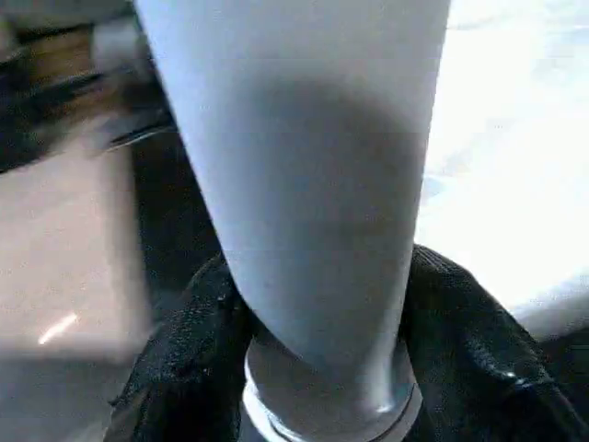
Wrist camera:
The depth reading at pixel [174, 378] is 6.1 cm.
